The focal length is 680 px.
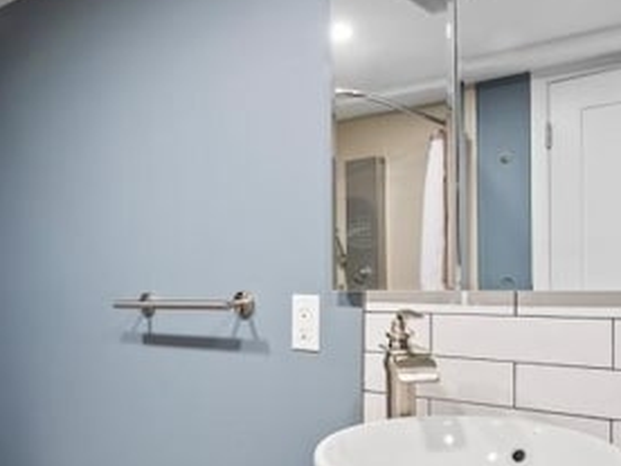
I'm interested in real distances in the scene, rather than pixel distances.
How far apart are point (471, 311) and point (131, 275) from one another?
105 centimetres

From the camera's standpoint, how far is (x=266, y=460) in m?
1.60

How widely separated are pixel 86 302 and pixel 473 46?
1374mm

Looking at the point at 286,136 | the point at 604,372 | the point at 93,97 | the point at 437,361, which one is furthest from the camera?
the point at 93,97

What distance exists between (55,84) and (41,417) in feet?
3.55

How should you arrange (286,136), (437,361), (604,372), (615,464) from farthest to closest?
1. (286,136)
2. (437,361)
3. (604,372)
4. (615,464)

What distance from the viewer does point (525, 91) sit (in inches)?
50.8

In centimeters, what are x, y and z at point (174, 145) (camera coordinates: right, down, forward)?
(-37, -23, 188)

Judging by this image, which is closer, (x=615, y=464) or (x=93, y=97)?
(x=615, y=464)

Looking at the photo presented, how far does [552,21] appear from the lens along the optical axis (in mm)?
1265

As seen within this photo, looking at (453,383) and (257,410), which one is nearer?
(453,383)

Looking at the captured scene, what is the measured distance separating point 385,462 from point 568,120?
26.8 inches

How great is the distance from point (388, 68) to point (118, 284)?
1.03 meters

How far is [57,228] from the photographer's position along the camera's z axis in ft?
7.26

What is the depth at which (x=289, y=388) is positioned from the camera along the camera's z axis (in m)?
1.58

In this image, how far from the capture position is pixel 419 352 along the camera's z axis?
4.34ft

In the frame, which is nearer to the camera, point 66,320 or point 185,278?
point 185,278

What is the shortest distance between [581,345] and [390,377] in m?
0.35

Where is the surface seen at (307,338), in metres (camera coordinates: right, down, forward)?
(-0.01, 0.25, 1.55)

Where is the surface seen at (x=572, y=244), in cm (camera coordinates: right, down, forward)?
(46, 2, 120)

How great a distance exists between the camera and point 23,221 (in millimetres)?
2348

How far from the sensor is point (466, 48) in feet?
4.47

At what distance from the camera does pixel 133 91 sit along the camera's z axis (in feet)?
6.55
